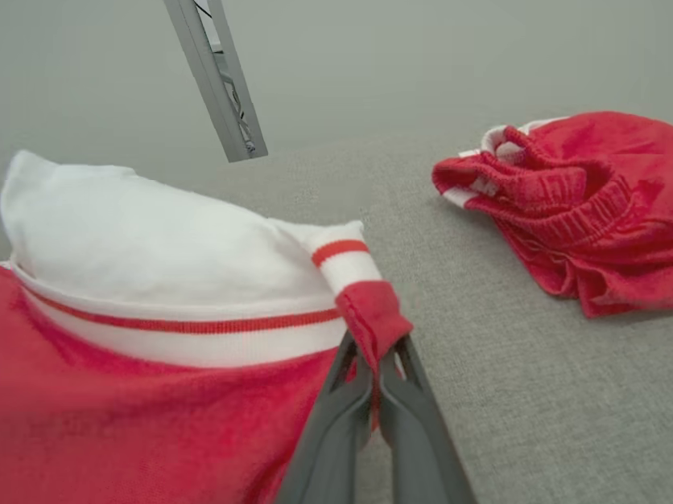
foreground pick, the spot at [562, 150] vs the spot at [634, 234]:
the spot at [634, 234]
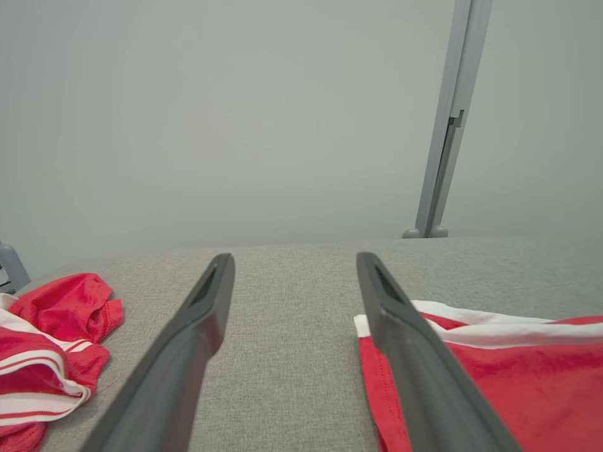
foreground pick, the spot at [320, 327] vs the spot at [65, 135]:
the spot at [320, 327]
